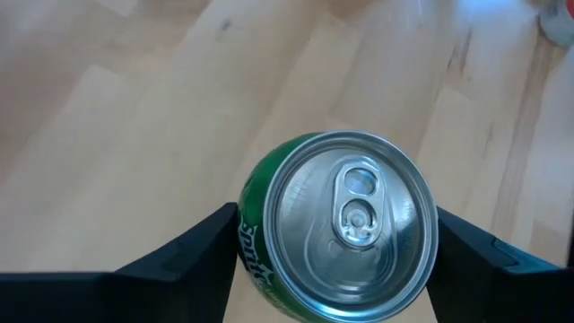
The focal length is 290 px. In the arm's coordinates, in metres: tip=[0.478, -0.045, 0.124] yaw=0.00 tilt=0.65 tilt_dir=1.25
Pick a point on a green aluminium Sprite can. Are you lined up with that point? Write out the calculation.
Green aluminium Sprite can: pixel (337, 230)
Going straight down, the gripper lands at: (316, 215)
Error right in the picture ≈ -0.004 m
Error up in the picture ≈ -0.007 m
Picture right, in the arm's axes = (cos(yaw), sin(yaw)) = (cos(0.00), sin(0.00)) = (1.000, 0.000)
Picture up, in the arm's axes = (-sin(yaw), cos(yaw)) = (0.000, 1.000)
Move = error right × picture right + error up × picture up = -0.004 × (1.000, 0.000) + (-0.007) × (0.000, 1.000) = (-0.004, -0.007) m
New position = tip + move = (0.478, -0.045) + (-0.004, -0.007) = (0.474, -0.052) m
Length of the move = √((-0.004)² + (-0.007)²) = 0.008 m
Lined up (within 0.02 m)? 0.008 < 0.02, so yes
